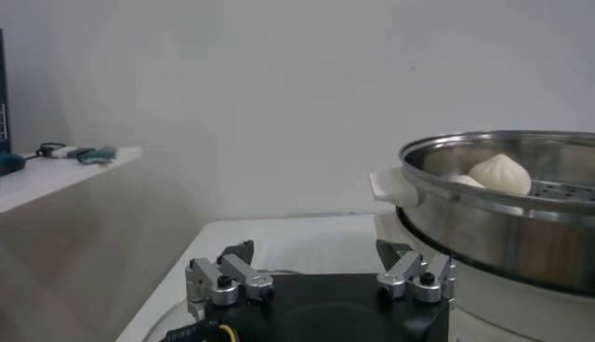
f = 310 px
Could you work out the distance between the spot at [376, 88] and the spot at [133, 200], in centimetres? about 64.3 cm
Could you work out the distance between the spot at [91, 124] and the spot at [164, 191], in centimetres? about 22.9 cm
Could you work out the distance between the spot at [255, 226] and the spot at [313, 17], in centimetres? about 46.8 cm
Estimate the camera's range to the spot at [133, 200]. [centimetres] about 76.2 cm
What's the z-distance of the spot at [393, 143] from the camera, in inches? about 26.9 in
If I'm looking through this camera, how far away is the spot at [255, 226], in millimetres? about 708 mm
